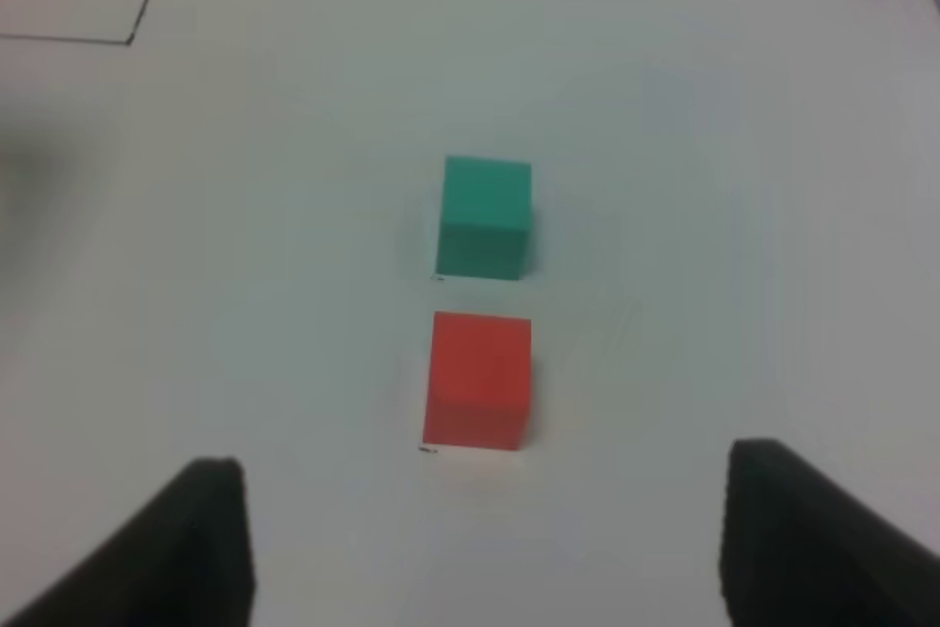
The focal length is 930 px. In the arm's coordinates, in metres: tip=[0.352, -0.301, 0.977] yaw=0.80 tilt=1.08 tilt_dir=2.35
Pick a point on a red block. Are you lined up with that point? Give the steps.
Red block: pixel (482, 380)
Where the gripper would land, going straight down: below the image
Error right in the image ≈ 0.020 m
Error up in the image ≈ 0.143 m
Image right, in the arm's axes = (cos(yaw), sin(yaw)) = (cos(0.80), sin(0.80)) = (0.697, 0.717)
Image up, in the arm's axes = (-sin(yaw), cos(yaw)) = (-0.717, 0.697)
Move = error right · image right + error up · image up = 0.020 · (0.697, 0.717) + 0.143 · (-0.717, 0.697) = (-0.089, 0.114) m
Goal = tip + move = (0.352, -0.301) + (-0.089, 0.114) = (0.263, -0.187) m
Length of the move = √((-0.089)² + 0.114²) = 0.145 m
Lined up (within 0.02 m)? 0.145 ≥ 0.02, so no
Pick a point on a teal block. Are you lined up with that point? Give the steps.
Teal block: pixel (485, 214)
Where the gripper would land, going straight down: below the image
Error right in the image ≈ 0.025 m
Error up in the image ≈ 0.227 m
Image right, in the arm's axes = (cos(yaw), sin(yaw)) = (cos(0.80), sin(0.80)) = (0.697, 0.717)
Image up, in the arm's axes = (-sin(yaw), cos(yaw)) = (-0.717, 0.697)
Move = error right · image right + error up · image up = 0.025 · (0.697, 0.717) + 0.227 · (-0.717, 0.697) = (-0.145, 0.176) m
Goal = tip + move = (0.352, -0.301) + (-0.145, 0.176) = (0.207, -0.125) m
Length of the move = √((-0.145)² + 0.176²) = 0.228 m
Lined up (within 0.02 m)? 0.228 ≥ 0.02, so no
